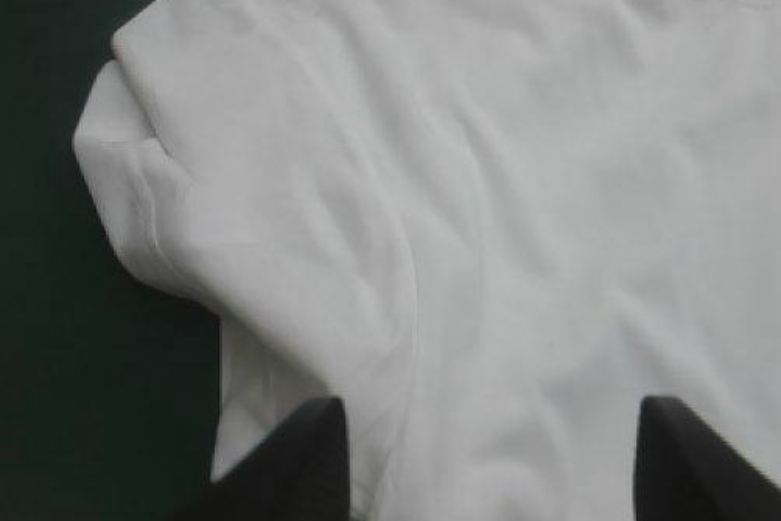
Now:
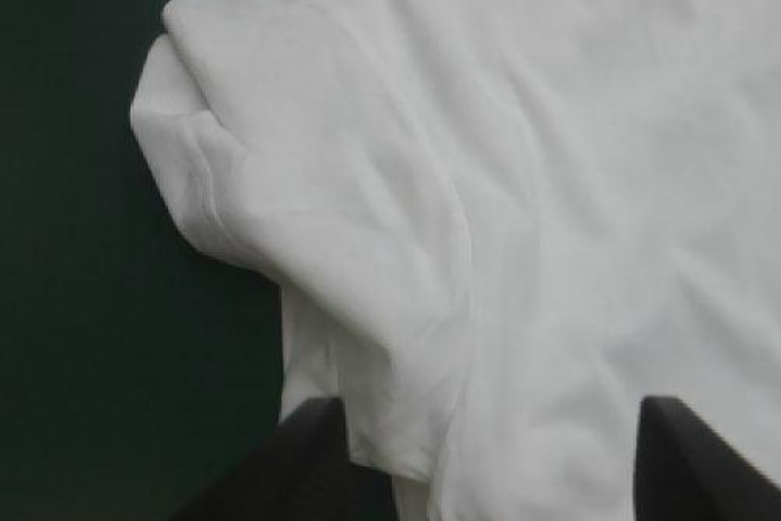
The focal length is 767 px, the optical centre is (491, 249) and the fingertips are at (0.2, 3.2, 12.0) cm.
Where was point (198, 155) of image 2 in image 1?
[142, 183]
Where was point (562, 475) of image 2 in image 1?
[499, 512]
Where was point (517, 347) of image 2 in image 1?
[457, 383]
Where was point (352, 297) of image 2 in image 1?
[293, 332]
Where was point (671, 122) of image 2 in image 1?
[614, 165]
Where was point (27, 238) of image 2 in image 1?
out of view
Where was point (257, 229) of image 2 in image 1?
[199, 260]
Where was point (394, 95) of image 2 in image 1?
[344, 130]
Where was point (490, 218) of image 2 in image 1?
[436, 255]
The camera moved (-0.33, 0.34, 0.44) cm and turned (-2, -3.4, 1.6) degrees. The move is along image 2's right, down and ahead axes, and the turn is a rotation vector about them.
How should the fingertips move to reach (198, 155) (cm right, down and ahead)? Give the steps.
In image 1: (142, 183)
Lens distortion: small, but there's too little parallax to triangulate reliably
Depth by eye ≈ 25.6 cm
Right of the camera = (x − centre x) × depth / focal length = (198 − 491) × 25.6 / 767 = -9.8 cm
Down from the camera = (y − centre y) × depth / focal length = (155 − 249) × 25.6 / 767 = -3.1 cm
From the fingertips = (right, down, depth) − fingertips = (-9.8, -3.1, 25.6) − (0.2, 3.2, 12.0) = (-10.0, -6.3, 13.6) cm
Between the fingers? no
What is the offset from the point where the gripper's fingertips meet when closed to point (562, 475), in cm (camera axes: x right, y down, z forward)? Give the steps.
In image 1: (499, 512)
Lens distortion: small
Corrected for the turn = (499, 512) rotated by (2, 3.4, -1.6) degrees = (551, 482)
Parallax in x = 551 − 562 = -11 px
Pixels from centre = 551 − 491 = 60 px
Depth = (focal length × move right − pixels from centre × move ahead) / parallax = (767 × (-0.33) − 60 × 0.44) / (-11) = (-253.11 − 26.4) / (-11) = -279.51 / (-11) = 25.4 cm
Right of the camera = (x − centre x) × depth / focal length = (562 − 491) × 25.4 / 767 = 2.4 cm
Down from the camera = (y − centre y) × depth / focal length = (475 − 249) × 25.4 / 767 = 7.5 cm
From the fingertips = (right, down, depth) − fingertips = (2.4, 7.5, 25.4) − (0.2, 3.2, 12.0) = (2.2, 4.3, 13.4) cm
Between the fingers? no
